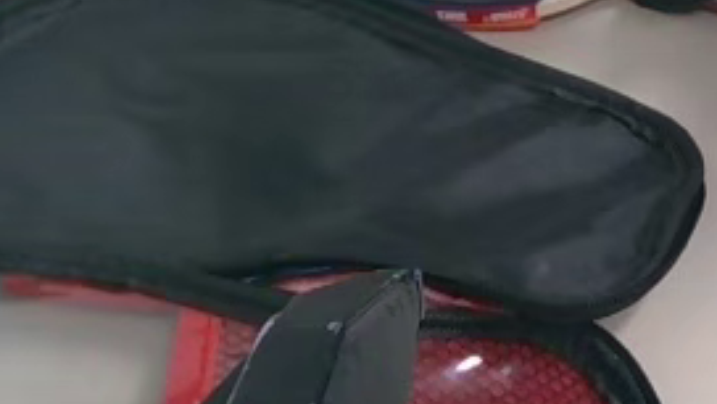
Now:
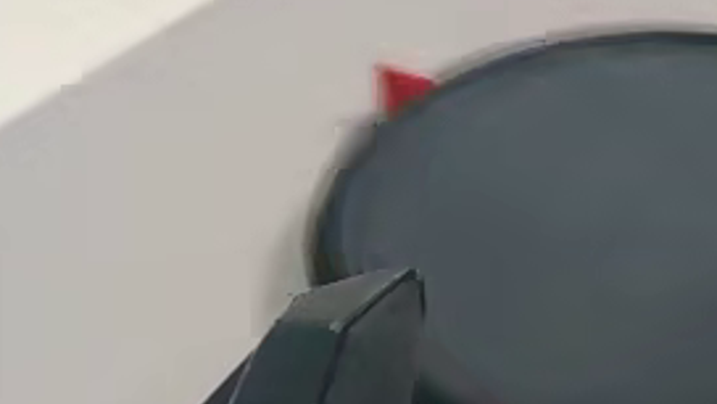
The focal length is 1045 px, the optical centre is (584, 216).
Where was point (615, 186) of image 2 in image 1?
[132, 75]
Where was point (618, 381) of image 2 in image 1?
[124, 203]
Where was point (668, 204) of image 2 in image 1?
[174, 84]
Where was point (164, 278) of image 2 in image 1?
out of view
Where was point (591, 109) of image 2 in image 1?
[116, 21]
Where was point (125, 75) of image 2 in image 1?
out of view
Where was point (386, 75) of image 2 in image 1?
out of view
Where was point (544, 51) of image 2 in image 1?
out of view
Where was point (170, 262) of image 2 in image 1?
out of view
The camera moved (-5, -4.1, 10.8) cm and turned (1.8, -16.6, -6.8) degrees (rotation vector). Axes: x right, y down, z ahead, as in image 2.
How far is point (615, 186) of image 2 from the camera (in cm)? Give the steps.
In image 1: (132, 75)
Lens distortion: small
Corrected for the turn = (132, 75) rotated by (-1.8, 16.6, 6.8) degrees = (476, 86)
Disparity in x = 476 - 615 = -139 px
Pixels from centre = 476 - 584 = -108 px
Depth = (focal length * move right - pixels from centre * move ahead) / disparity = (1045 * (-5) - (-108) * 10.8) / (-139) = (-5225 - (-1166.4)) / (-139) = -4058.6 / (-139) = 29.2 cm
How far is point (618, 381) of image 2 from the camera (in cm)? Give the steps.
In image 1: (124, 203)
Lens distortion: small
Corrected for the turn = (124, 203) rotated by (-1.8, 16.6, 6.8) degrees = (455, 203)
Disparity in y = 203 - 381 = -178 px
Pixels from centre = 203 - 216 = -13 px
Depth = (focal length * move down - pixels from centre * move ahead) / disparity = (1045 * (-4.1) - (-13) * 10.8) / (-178) = (-4284.5 - (-140.4)) / (-178) = -4144.1 / (-178) = 23.3 cm
